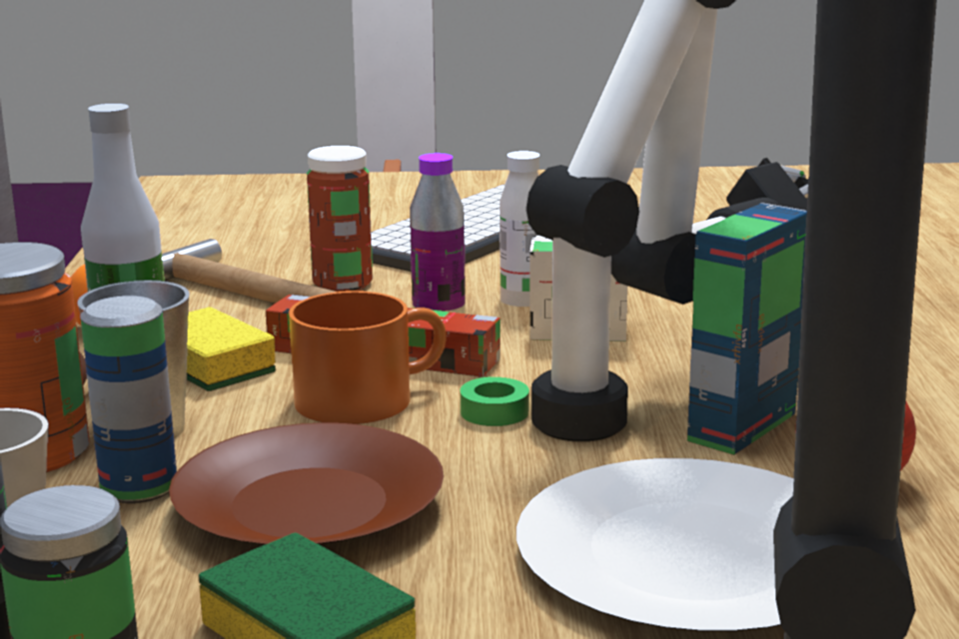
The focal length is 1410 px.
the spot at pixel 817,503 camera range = 59.3cm
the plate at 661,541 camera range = 89.5cm
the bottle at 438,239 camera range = 125.6cm
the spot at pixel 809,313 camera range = 57.4cm
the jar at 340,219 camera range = 134.8cm
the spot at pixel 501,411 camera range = 107.2cm
